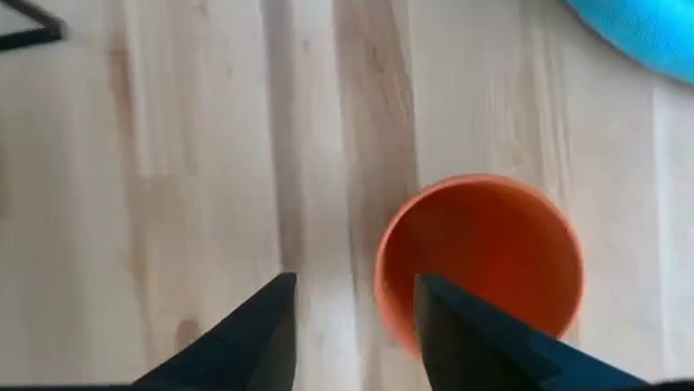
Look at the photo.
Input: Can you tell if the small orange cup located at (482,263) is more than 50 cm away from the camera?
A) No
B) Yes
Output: A) No
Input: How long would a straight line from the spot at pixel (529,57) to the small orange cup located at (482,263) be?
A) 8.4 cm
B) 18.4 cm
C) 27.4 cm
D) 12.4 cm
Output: D) 12.4 cm
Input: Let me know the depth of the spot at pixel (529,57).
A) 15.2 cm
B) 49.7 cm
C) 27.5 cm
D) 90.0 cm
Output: C) 27.5 cm
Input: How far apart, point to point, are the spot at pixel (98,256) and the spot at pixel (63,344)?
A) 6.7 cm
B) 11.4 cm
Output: A) 6.7 cm
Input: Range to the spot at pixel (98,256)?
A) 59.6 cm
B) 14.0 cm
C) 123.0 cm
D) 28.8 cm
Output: D) 28.8 cm
